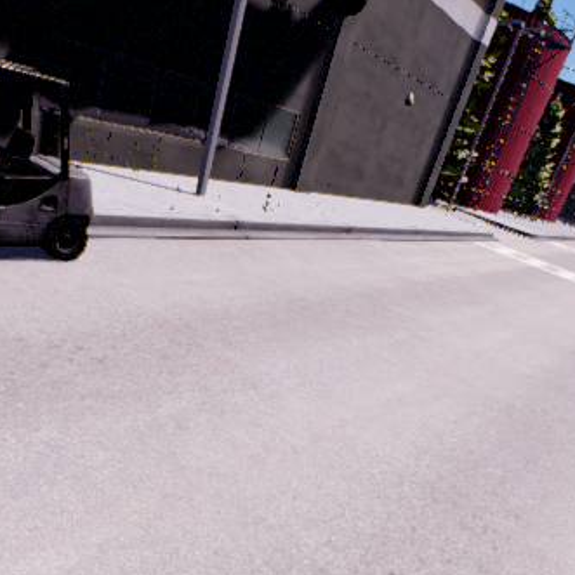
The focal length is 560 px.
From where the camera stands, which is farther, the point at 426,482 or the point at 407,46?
the point at 407,46

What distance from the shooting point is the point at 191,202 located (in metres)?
13.2

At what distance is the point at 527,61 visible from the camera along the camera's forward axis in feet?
131

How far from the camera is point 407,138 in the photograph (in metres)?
26.0

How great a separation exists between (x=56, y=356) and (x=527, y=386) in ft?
22.5

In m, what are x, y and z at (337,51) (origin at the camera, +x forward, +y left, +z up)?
(19.47, -1.63, 7.29)

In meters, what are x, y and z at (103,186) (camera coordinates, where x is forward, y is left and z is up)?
(12.01, 3.77, 1.94)

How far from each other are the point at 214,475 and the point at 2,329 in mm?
2831

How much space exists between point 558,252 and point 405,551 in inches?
1267

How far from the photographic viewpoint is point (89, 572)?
3038 millimetres

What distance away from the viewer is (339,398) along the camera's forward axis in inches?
246

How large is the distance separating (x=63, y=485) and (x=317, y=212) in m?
14.4

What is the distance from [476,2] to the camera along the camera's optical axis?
85.7ft

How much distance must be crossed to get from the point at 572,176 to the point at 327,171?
50175mm

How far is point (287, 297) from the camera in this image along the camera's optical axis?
933cm

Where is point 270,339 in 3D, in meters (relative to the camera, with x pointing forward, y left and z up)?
(7.36, 0.23, -0.74)

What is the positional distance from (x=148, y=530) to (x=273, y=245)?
377 inches

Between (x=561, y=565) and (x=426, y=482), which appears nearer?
(x=561, y=565)

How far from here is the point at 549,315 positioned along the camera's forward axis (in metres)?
14.5

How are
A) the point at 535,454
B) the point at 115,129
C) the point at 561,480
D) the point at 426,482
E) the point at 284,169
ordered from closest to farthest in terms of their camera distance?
the point at 426,482 → the point at 561,480 → the point at 535,454 → the point at 115,129 → the point at 284,169

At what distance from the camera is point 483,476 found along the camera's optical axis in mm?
5443

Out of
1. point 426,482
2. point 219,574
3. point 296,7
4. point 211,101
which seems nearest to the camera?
point 219,574
